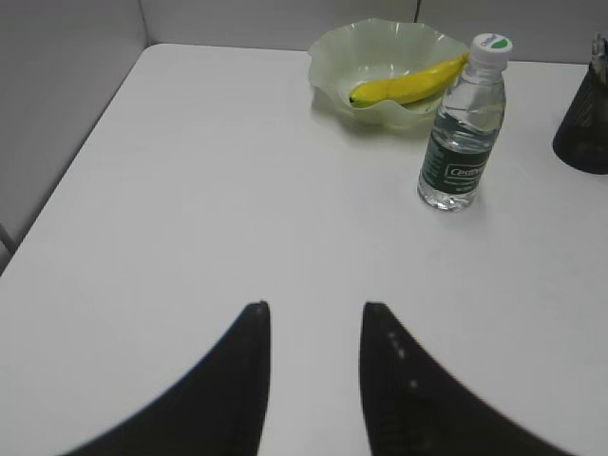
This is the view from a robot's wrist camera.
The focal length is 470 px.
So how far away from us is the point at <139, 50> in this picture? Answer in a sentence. Relative to the camera, the point at <139, 50> sits at a depth of 27.3 inches.
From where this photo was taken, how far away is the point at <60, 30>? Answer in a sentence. Relative to the camera, the point at <60, 30> sits at a depth of 20.0 inches.
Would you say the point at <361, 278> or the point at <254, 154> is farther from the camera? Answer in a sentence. In this photo, of the point at <361, 278> and the point at <254, 154>, the more distant one is the point at <254, 154>.
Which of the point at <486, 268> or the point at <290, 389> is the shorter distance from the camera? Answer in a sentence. Between the point at <486, 268> and the point at <290, 389>, the one closer to the camera is the point at <290, 389>.
